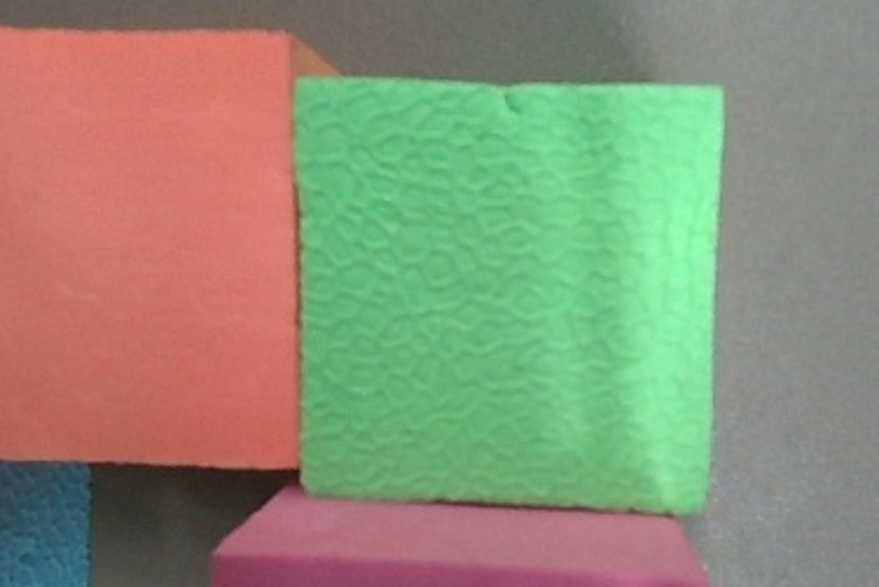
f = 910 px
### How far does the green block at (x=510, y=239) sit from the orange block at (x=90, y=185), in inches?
Best guess: 2.3 inches.

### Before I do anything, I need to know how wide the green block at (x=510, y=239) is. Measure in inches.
My estimate is 2.3 inches.

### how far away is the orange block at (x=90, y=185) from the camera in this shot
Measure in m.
It's 0.125 metres away.

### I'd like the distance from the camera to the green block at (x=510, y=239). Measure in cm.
Roughly 12.5 centimetres from the viewpoint.

